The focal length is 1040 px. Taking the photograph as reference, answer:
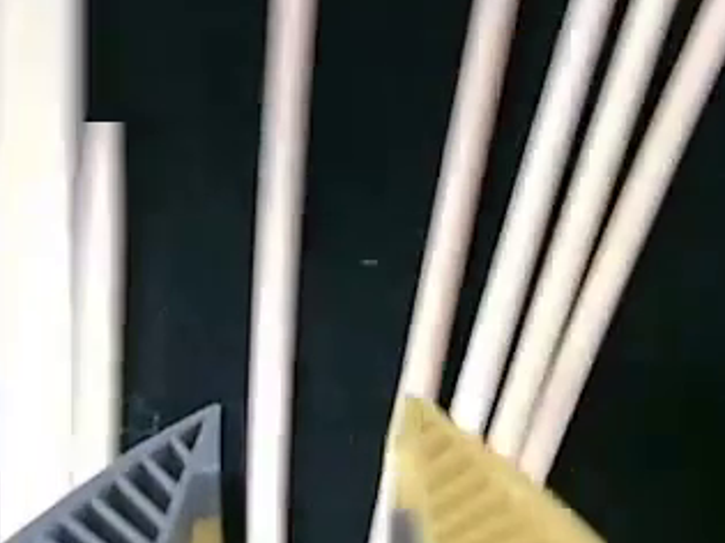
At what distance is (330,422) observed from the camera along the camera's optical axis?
6.98 inches

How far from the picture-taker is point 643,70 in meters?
0.174

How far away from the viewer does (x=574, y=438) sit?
0.569 feet

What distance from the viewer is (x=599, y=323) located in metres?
0.173

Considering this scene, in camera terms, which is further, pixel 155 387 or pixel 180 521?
pixel 155 387

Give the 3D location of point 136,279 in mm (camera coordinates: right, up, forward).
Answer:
(-40, -1, 181)

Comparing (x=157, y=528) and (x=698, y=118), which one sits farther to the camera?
(x=698, y=118)

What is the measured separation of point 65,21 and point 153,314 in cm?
5.4

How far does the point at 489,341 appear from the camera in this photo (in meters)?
0.174

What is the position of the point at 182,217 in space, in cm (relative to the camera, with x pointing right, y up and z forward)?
(-3.1, 0.9, 18.0)

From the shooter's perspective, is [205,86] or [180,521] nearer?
[180,521]

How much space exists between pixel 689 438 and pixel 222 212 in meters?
0.085

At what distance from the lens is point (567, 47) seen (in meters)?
0.175

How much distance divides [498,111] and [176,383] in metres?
0.072

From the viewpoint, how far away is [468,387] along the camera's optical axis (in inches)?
6.88

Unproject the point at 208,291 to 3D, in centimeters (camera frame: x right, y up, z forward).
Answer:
(-2.7, -0.3, 18.0)

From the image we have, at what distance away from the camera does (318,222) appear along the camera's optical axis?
0.178 m

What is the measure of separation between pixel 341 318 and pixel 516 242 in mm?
32

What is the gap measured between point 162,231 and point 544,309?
0.217ft

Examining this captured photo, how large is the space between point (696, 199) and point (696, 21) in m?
0.028

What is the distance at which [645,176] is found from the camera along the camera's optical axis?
174 mm
